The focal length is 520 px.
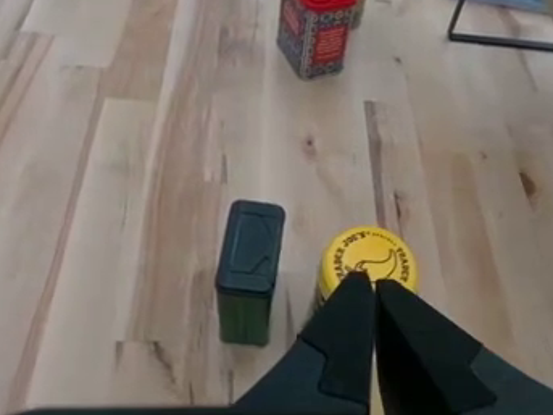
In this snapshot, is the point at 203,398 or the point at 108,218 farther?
the point at 108,218

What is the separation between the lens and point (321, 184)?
41.4cm

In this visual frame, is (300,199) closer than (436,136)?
Yes

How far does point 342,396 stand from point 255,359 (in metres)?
0.286

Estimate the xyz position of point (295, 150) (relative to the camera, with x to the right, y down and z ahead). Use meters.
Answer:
(0.017, -0.047, 0.433)

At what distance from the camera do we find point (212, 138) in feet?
1.427

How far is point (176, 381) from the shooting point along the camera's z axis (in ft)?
1.066

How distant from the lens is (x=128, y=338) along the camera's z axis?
33.8cm

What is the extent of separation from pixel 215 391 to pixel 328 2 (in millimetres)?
303

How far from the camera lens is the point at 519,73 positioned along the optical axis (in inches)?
20.05

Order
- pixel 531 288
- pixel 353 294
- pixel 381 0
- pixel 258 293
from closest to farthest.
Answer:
pixel 353 294
pixel 258 293
pixel 531 288
pixel 381 0

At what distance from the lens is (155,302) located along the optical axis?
1.156 ft

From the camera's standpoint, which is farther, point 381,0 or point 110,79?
point 381,0

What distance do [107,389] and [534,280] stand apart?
0.999ft

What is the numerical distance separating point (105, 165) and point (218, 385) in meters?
0.191

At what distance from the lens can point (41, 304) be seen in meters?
0.348

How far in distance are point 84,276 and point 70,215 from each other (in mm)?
51

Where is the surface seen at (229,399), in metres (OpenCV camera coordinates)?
(-0.028, 0.116, 0.320)

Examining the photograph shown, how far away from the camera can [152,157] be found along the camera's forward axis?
1.376 feet

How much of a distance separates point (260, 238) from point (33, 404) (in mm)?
165

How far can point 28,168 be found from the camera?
0.406 meters

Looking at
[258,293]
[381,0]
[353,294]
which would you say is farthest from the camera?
[381,0]

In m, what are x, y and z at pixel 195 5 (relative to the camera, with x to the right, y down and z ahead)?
(-0.079, -0.200, 0.529)
